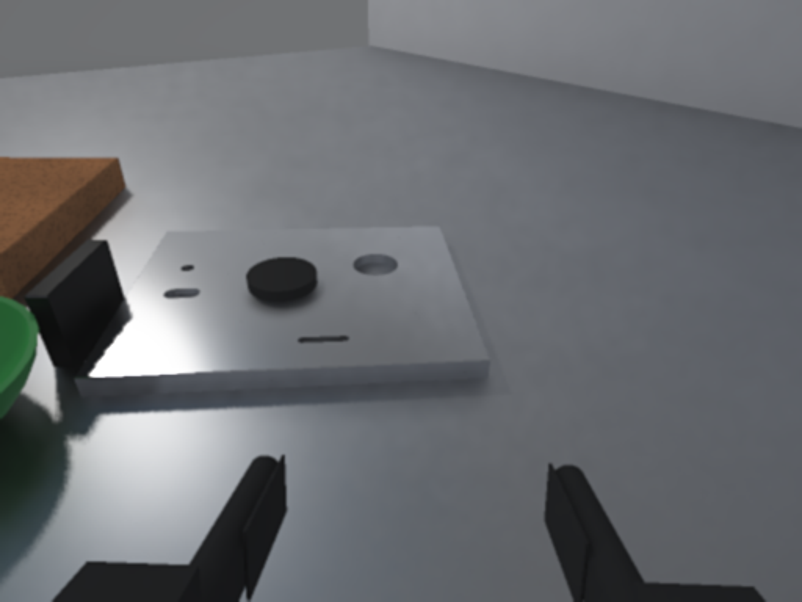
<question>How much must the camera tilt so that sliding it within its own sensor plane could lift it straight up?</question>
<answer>33 deg.</answer>
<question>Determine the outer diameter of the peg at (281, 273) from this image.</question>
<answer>0.04m.</answer>
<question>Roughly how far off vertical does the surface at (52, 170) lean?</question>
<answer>90 deg.</answer>
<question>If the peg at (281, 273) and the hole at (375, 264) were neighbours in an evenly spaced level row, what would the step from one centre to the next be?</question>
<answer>0.06m.</answer>
